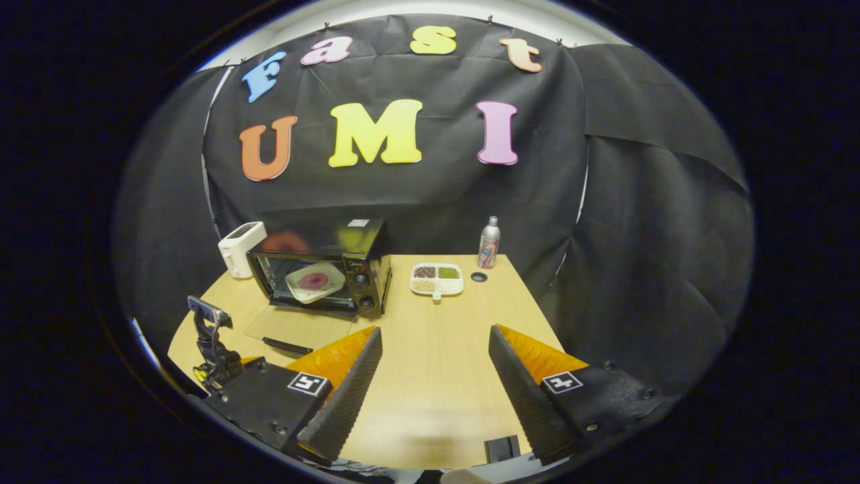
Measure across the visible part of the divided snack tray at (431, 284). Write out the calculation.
Actual span ≈ 15.6 cm
Opposite edges: (410, 281), (463, 281)
Span in the image = 463 − 410 = 53 px
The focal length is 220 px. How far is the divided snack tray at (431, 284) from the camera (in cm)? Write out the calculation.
Depth = focal length × actual span / span in the image = 220 × 15.6 / 53 = 64.8 cm
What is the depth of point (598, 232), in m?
0.719
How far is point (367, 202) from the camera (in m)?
0.801
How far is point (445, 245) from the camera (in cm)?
89.6
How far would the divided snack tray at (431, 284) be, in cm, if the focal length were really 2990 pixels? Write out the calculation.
Depth = focal length × actual span / span in the image = 2990 × 15.6 / 53 = 880.1 cm
